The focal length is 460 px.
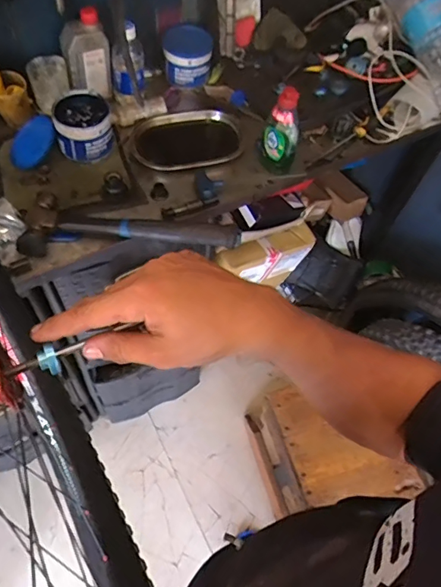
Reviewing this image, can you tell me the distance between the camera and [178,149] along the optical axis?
1297 mm

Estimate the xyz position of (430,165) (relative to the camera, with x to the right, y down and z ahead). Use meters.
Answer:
(0.510, -0.313, 1.131)

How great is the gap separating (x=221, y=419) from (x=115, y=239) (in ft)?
3.018

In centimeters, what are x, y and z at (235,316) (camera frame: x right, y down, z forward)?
(1.0, 1.6, 33.2)

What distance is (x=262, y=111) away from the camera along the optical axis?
0.937 meters

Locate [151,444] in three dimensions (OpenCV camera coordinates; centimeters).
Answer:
(-21.2, 45.4, 144.6)

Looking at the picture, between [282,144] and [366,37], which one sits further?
[366,37]

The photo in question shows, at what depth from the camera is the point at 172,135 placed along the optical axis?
4.181ft

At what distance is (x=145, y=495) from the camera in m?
1.372

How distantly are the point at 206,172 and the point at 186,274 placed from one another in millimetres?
576

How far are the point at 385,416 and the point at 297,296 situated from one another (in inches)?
42.72

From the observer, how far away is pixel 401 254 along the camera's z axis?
1.442 meters

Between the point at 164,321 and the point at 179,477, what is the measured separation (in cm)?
119.8

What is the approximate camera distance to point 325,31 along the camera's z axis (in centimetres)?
102.8

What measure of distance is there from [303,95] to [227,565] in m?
0.761

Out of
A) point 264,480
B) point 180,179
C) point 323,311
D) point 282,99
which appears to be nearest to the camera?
point 282,99

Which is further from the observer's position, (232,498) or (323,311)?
(323,311)

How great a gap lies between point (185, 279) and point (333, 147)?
0.710 meters

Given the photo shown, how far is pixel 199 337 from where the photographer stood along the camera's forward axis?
1.072 ft

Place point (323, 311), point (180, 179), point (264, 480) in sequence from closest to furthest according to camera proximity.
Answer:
point (180, 179) → point (264, 480) → point (323, 311)

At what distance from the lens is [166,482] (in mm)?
1390

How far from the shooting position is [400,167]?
3.856ft

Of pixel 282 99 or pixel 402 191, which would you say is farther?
pixel 402 191
